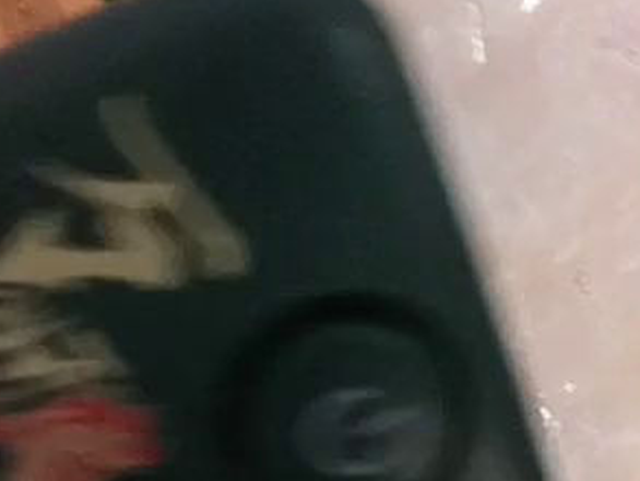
What is the range offset of the point at (623, 106) behind the point at (236, 200), in m? No need to be exact.
0.11 m behind.

How far is the point at (527, 348) from where the picture was taken, in m? No need to be exact.
Looks like 0.15 m.

Estimate the distance from the camera to the point at (632, 407). Report lengths in m. No need to be exact.
Estimated at 0.16 m.

Based on this photo, what's the distance between the point at (479, 42) and the point at (553, 468), in m? No need to be exact.
approx 0.09 m

